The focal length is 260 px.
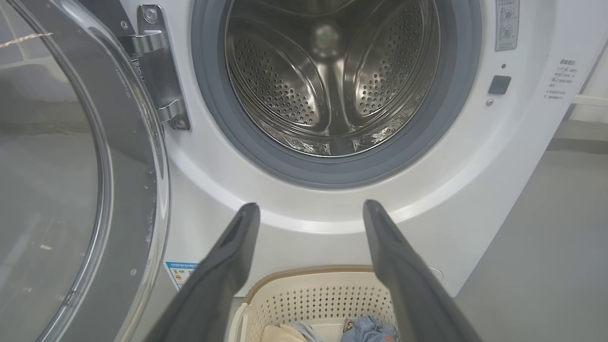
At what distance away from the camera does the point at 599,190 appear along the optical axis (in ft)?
2.87

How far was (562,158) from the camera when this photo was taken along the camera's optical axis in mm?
1044

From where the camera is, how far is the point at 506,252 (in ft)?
2.14

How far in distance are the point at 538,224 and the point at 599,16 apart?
2.318 feet

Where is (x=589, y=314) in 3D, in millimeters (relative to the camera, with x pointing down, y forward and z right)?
(308, 506, 607)

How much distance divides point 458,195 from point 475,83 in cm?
16.1

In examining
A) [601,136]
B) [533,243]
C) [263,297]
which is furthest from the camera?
[601,136]

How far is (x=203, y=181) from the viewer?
14.96 inches

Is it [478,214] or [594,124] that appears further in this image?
[594,124]

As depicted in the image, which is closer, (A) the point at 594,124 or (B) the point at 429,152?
(B) the point at 429,152

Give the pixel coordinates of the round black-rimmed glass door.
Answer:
(40, 163)

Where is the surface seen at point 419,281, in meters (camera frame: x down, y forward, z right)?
(0.030, 0.070, 0.031)

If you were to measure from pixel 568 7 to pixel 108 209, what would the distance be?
1.582 feet

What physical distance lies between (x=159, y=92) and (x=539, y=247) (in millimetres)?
917

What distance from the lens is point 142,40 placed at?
25.6 centimetres

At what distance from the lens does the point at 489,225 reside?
1.344 feet

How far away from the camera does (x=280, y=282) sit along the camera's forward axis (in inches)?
18.10

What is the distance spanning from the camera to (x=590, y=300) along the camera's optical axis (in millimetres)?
531
